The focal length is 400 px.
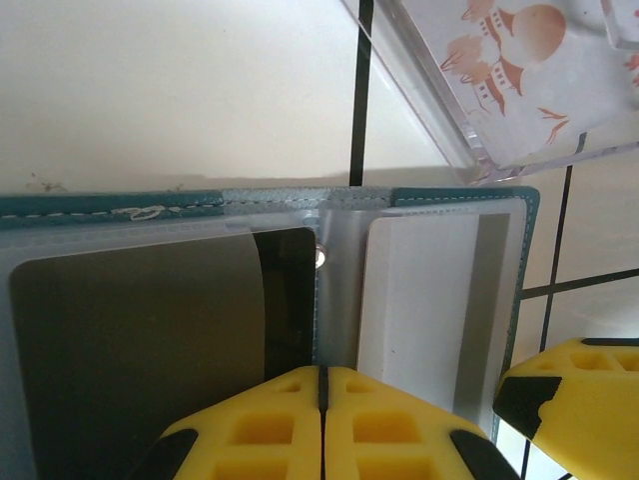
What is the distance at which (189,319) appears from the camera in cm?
8.0

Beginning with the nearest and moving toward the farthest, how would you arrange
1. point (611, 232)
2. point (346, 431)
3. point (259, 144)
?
point (346, 431) < point (259, 144) < point (611, 232)

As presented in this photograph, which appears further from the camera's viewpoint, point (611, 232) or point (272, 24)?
point (611, 232)

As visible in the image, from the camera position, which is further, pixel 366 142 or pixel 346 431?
pixel 366 142

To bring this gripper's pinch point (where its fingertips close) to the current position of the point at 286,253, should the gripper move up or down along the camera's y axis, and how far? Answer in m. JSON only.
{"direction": "up", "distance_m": 0.032}

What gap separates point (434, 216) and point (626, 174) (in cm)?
12.7

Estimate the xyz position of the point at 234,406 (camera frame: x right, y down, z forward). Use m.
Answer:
(-0.015, 0.029, 0.071)

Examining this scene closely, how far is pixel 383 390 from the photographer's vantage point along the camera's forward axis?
3.00 inches

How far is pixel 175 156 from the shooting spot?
2.95 inches

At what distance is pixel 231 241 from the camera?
0.271 ft

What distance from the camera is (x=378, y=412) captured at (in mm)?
70

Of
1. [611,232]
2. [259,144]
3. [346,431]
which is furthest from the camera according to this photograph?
[611,232]

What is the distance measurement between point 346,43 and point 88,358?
0.084m

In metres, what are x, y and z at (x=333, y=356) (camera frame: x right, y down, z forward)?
(0.004, 0.028, 0.096)

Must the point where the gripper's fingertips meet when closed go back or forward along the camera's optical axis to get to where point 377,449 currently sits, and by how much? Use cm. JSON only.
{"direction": "back", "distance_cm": 3.6}

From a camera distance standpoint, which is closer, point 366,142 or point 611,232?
point 366,142

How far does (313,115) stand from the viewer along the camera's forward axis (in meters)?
0.089

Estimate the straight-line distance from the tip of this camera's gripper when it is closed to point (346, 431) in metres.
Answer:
0.031

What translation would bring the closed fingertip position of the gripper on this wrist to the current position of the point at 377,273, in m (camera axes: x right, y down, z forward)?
(0.013, -0.027, 0.003)

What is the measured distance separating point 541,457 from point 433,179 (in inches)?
5.80

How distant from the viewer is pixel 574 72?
0.088 meters

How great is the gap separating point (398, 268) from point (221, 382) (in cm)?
5.0

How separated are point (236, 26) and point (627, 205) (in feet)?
0.627

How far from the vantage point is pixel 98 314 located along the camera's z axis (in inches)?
2.80

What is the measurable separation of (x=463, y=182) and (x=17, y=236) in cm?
10.8

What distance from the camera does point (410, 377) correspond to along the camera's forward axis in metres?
0.103

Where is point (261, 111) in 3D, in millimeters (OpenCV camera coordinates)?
(-12, -27, 82)
